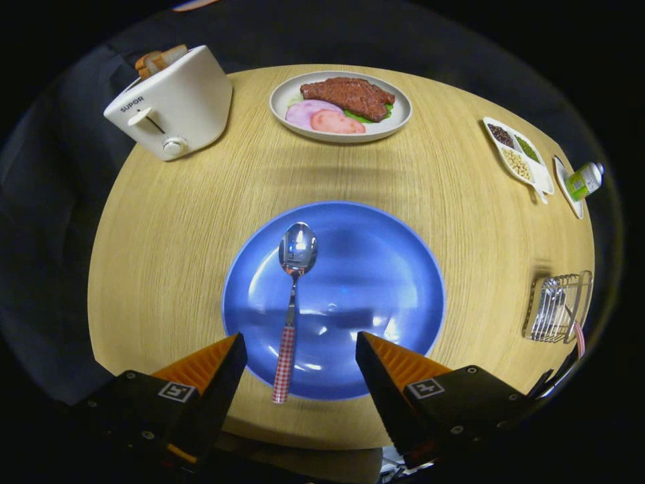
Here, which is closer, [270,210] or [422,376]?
[422,376]

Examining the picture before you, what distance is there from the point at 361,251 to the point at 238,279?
0.121 meters

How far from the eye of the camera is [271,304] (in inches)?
7.93

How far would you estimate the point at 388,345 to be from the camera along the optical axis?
11.9cm

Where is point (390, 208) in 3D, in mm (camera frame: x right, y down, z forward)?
(74, -41, 228)

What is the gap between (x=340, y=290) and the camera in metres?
0.204

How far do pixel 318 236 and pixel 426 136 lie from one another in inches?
8.96

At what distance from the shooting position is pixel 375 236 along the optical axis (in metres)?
0.211

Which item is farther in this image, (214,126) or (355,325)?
(214,126)

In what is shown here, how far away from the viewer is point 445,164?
9.37 inches

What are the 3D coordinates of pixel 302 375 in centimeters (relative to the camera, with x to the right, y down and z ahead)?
(-1.7, 15.1, 18.0)

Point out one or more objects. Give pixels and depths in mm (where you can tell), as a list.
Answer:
- round wooden table (166, 228): 243 mm
- wire cutlery holder (559, 308)
- red-and-white checked handle (285, 362): 158 mm
- round blue plate (381, 282): 202 mm
- white toaster (173, 101)

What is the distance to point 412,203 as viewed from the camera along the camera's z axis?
0.228 metres

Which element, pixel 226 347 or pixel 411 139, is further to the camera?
pixel 411 139

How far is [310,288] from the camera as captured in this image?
0.675ft

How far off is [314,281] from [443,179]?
0.207 m

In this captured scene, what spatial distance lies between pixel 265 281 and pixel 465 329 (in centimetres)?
22.7

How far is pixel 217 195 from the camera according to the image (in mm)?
249
